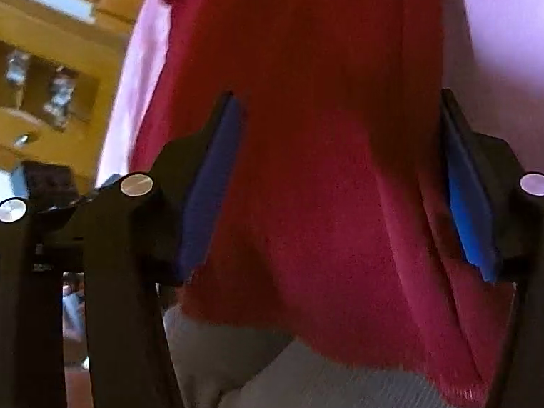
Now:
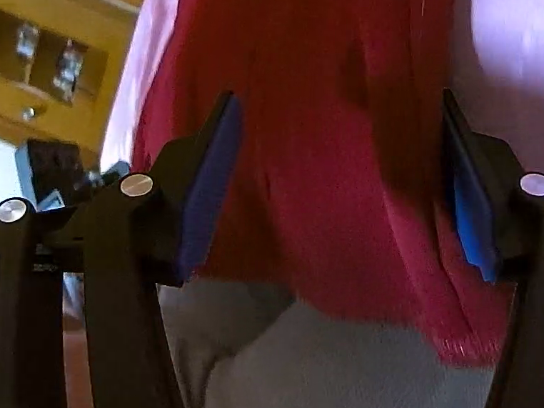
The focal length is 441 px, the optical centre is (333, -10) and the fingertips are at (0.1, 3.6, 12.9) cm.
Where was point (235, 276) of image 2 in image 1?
[232, 319]
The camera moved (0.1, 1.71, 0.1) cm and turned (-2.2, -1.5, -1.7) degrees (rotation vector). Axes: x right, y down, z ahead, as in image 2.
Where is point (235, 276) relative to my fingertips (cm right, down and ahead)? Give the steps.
Match in image 1: (232, 319)
Lens distortion: too large to triangulate
Estimated depth: about 14.7 cm
Right of the camera: about -4.0 cm
Down from the camera: about 11.5 cm
Offset = (right, down, depth) - fingertips = (-4.0, 11.5, 14.7) - (0.1, 3.6, 12.9) = (-4.1, 7.9, 1.8) cm
Would closing now pinch that exact spot? no
